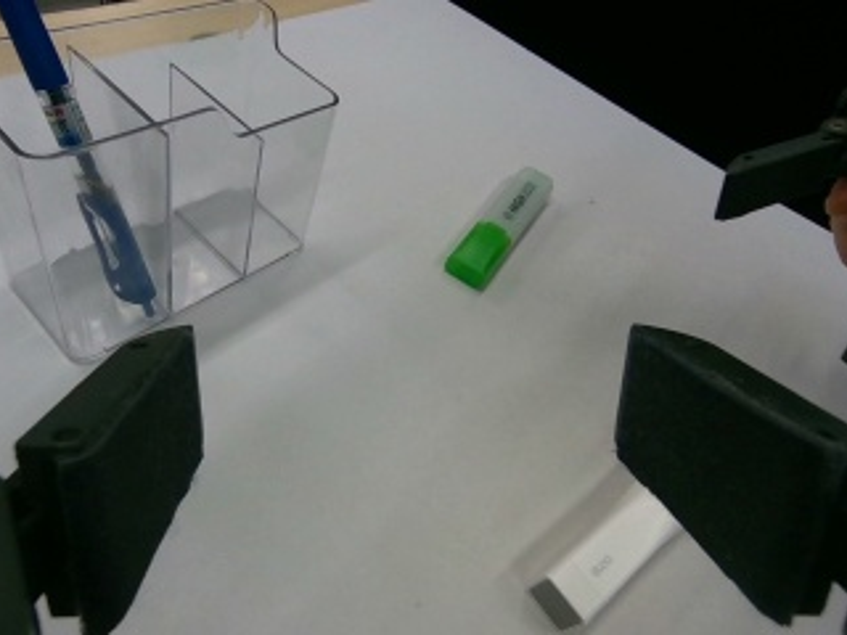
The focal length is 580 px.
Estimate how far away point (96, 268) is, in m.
0.199
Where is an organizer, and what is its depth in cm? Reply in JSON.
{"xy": [207, 112], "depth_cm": 18.6}
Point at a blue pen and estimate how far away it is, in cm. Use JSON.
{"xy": [117, 247], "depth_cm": 19.8}
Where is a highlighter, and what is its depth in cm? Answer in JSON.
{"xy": [512, 210], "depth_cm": 34.3}
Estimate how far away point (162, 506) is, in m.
0.082
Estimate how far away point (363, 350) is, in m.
0.269
